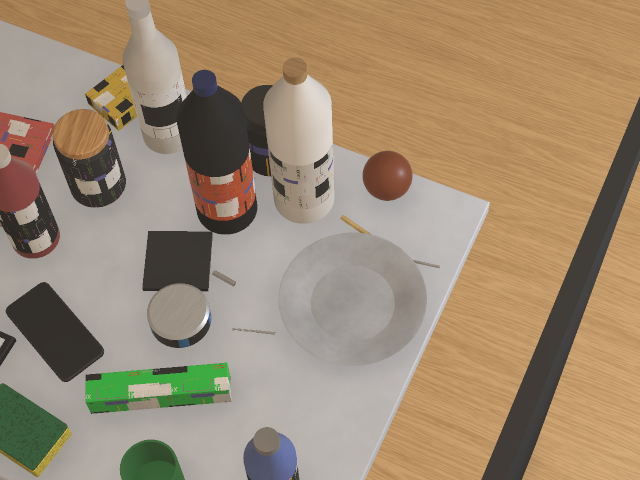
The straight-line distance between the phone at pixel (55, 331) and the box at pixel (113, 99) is 0.38 m.
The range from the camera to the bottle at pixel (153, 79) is 1.69 m.
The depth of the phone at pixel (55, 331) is 1.71 m.
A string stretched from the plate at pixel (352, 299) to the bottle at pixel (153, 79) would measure 0.40 m.
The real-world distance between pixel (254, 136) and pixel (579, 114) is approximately 1.36 m.
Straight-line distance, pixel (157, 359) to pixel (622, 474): 1.17 m.
